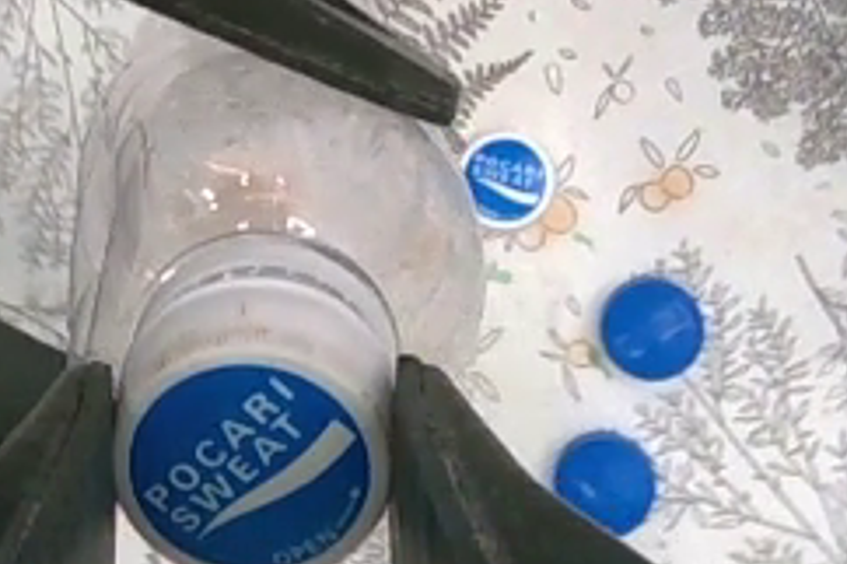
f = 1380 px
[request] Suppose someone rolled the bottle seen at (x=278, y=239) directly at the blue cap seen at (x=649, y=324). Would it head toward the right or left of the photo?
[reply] Right
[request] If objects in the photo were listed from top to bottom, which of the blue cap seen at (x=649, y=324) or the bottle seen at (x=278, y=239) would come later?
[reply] The blue cap
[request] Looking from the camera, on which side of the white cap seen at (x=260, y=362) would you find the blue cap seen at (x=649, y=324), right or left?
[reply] Right
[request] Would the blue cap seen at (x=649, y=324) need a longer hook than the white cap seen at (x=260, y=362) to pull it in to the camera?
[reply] Yes
